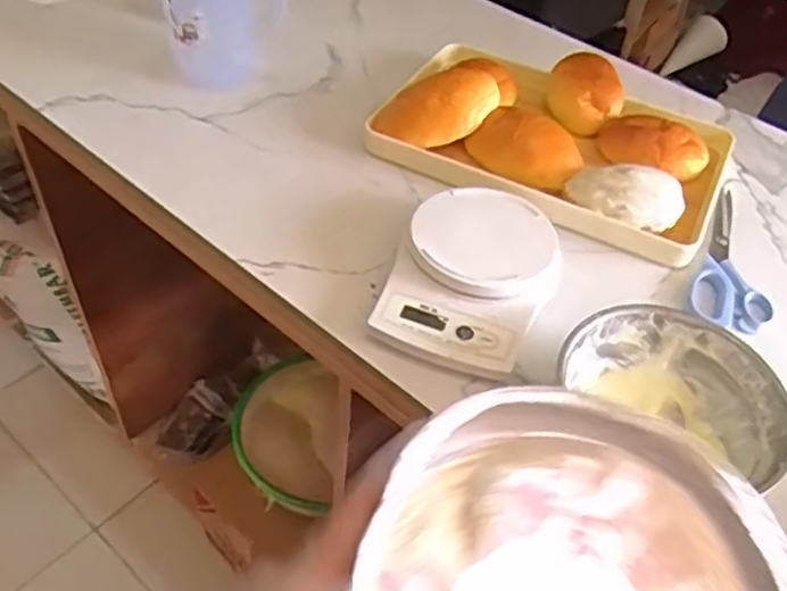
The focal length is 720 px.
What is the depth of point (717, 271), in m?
0.666
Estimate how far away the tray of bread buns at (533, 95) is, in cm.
76.0
